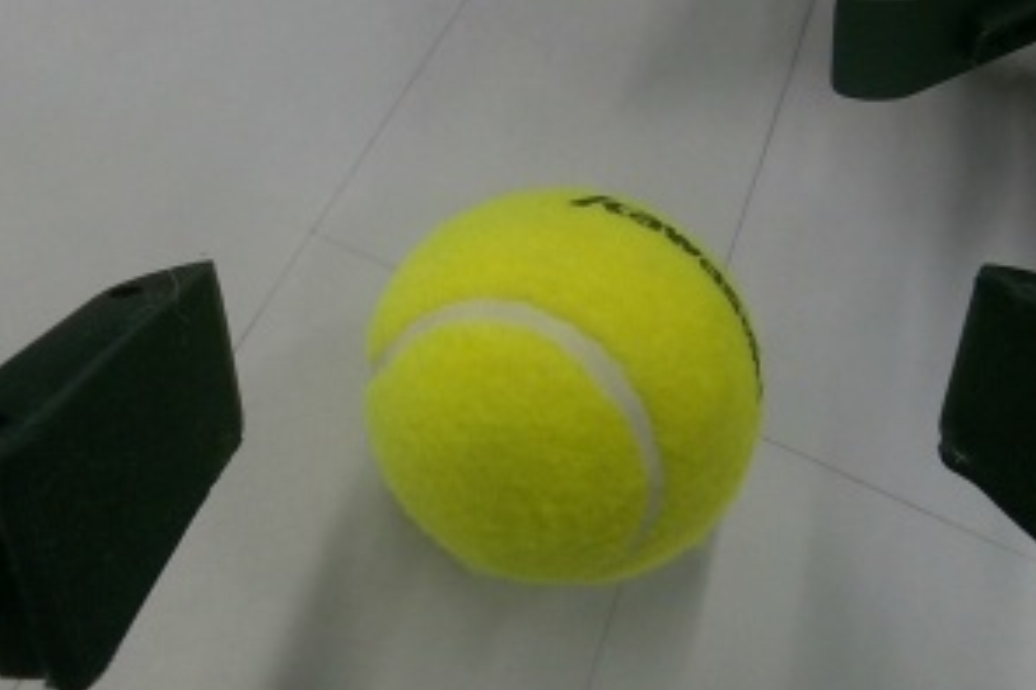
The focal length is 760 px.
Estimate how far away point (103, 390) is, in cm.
6.5
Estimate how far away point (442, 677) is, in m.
0.141
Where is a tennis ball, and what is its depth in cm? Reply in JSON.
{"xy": [565, 387], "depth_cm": 10.1}
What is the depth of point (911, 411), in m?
0.187
